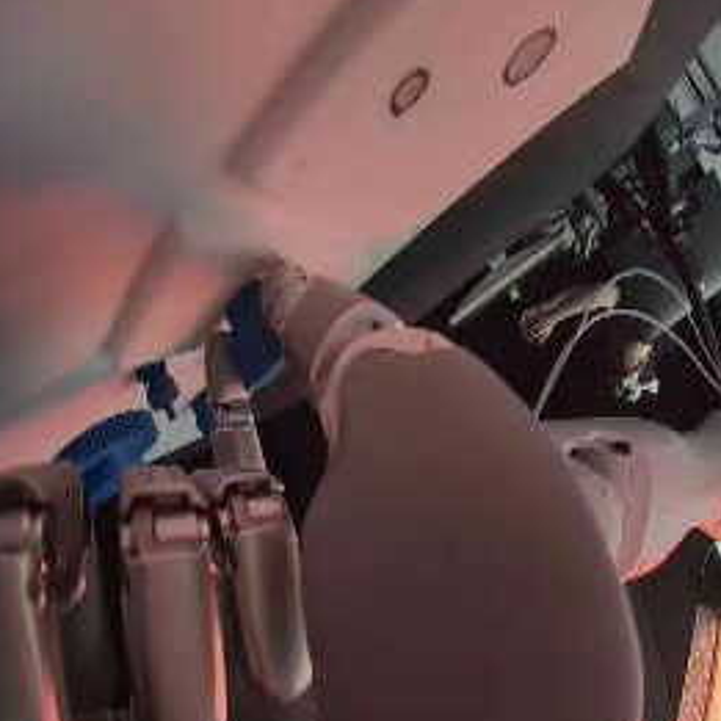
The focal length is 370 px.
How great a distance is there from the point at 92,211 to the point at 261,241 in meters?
0.056

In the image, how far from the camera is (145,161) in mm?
65

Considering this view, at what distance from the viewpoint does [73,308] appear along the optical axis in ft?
0.255

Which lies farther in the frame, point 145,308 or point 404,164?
point 404,164

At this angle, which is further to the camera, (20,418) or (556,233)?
(556,233)

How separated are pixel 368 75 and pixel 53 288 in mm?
82

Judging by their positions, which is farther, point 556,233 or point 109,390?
point 556,233

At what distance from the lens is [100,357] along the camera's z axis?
10.5 cm

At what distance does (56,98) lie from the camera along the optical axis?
40mm

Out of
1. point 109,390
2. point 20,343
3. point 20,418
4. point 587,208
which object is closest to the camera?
point 20,343

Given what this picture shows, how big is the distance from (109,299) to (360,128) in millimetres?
77

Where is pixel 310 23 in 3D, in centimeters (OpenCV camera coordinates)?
(-0.8, -5.2, 6.2)

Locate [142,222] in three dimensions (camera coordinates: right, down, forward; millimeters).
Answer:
(-50, -28, 77)

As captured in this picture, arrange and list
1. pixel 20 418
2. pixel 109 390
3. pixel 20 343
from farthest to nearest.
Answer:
pixel 109 390, pixel 20 418, pixel 20 343

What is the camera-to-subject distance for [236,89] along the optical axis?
66 mm

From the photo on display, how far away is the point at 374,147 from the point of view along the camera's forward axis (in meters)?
0.107

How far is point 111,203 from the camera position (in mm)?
65

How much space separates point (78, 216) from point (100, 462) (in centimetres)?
12.9

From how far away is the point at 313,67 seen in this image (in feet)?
0.236

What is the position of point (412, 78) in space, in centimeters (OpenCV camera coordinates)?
(1.4, -5.8, 8.7)

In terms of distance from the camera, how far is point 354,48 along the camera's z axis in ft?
0.230

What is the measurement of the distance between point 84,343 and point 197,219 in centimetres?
4.9
